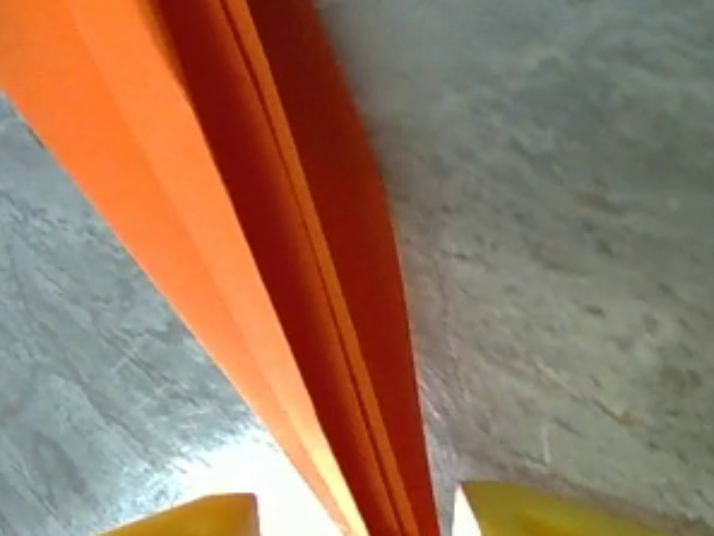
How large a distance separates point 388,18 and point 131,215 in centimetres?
5.7

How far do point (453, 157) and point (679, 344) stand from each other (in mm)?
24

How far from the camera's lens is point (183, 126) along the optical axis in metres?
0.09

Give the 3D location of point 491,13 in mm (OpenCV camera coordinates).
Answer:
(11, -20, 72)

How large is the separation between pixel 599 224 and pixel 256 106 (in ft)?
0.11

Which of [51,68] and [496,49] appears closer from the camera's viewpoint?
[496,49]

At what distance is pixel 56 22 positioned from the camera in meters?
0.11

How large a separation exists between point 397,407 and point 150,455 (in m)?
0.09

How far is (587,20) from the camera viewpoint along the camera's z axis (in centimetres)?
6.6

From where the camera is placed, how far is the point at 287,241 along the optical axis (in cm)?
9.2

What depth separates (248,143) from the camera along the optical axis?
0.295ft

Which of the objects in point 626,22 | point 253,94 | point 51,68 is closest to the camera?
point 626,22

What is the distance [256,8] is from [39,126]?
61 mm

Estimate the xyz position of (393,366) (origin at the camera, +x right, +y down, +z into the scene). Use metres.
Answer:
(0.004, 0.010, 0.095)

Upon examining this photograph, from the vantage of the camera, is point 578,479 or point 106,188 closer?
point 578,479

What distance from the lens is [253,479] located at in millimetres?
147

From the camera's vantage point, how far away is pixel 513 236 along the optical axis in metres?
0.08

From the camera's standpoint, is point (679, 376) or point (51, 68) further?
point (51, 68)

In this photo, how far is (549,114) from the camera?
0.07 meters

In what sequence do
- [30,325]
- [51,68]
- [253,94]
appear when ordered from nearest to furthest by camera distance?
[253,94]
[51,68]
[30,325]

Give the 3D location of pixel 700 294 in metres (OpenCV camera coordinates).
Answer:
(0.026, 0.002, 0.072)

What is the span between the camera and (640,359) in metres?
0.08
